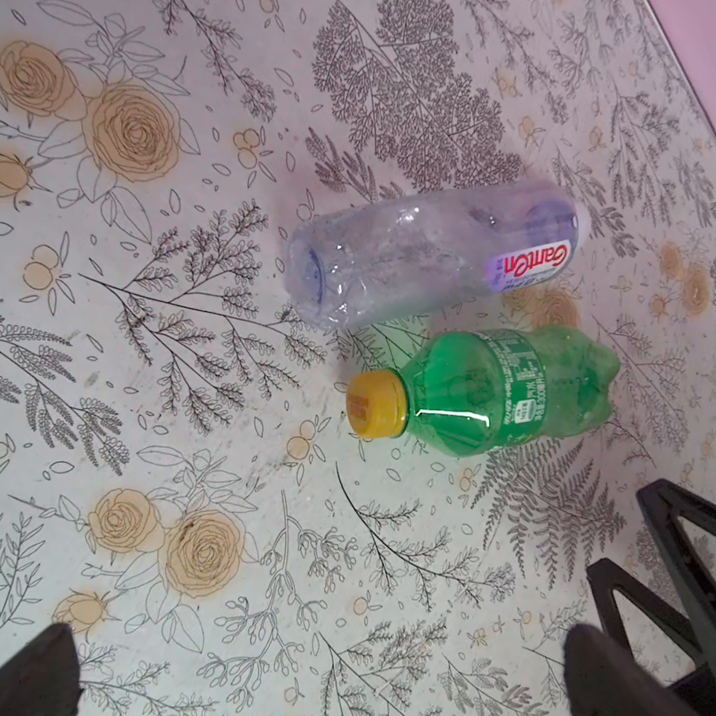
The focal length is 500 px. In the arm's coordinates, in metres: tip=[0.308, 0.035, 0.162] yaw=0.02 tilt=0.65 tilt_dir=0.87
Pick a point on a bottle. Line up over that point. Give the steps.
Bottle: pixel (487, 388)
Spot straight below the gripper: (169, 488)
Gap right in the picture ~ 0.138 m
Gap up in the picture ~ 0.042 m
Picture right, in the arm's axes = (cos(yaw), sin(yaw)) = (cos(0.02), sin(0.02)) = (1.000, 0.020)
Picture up, in the arm's axes = (-sin(yaw), cos(yaw)) = (-0.020, 1.000)
Move = gap right * picture right + gap up * picture up = 0.138 * (1.000, 0.020) + 0.042 * (-0.020, 1.000) = (0.137, 0.045) m
New position = tip + move = (0.308, 0.035) + (0.137, 0.045) = (0.445, 0.080) m
Distance to move = sqrt(0.137**2 + 0.045**2) = 0.144 m
Lined up before the move (within 0.02 m)? 0.144 >= 0.02, so no
